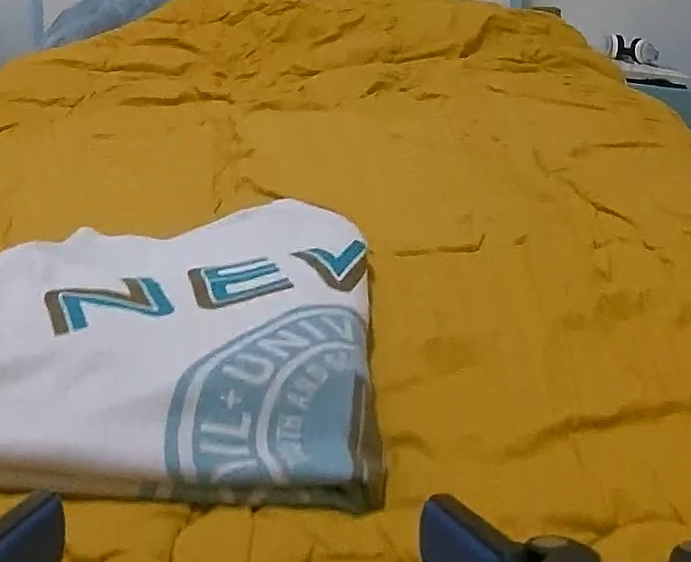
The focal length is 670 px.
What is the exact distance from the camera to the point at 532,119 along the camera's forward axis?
3.045ft

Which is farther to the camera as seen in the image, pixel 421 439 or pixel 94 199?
pixel 94 199

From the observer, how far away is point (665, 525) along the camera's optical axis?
0.737 feet

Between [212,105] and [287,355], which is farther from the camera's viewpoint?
[212,105]

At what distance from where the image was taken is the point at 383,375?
13.47 inches

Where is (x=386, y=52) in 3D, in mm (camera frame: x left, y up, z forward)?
(-102, 510, 1453)

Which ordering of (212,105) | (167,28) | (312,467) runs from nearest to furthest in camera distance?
(312,467), (212,105), (167,28)

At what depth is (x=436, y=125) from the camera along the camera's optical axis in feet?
2.87

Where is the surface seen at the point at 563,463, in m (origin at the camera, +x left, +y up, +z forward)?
(-0.092, -0.073, 0.263)

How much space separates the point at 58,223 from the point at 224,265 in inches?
10.66

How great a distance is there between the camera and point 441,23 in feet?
4.96

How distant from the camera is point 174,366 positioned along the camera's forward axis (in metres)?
0.30

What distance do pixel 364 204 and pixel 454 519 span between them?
50.3 cm

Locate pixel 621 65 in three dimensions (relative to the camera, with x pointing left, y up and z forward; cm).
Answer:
(-81.4, 62.8, 178.4)

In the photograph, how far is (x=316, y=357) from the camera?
0.30 m

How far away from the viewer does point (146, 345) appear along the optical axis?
1.050ft

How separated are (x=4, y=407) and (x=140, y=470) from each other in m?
0.08

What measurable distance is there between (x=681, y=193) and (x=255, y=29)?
1191 millimetres

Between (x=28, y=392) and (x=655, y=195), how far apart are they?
593 mm

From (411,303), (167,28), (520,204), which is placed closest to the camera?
(411,303)

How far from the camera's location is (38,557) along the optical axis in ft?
0.35

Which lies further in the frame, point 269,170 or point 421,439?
point 269,170

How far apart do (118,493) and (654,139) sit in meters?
0.86
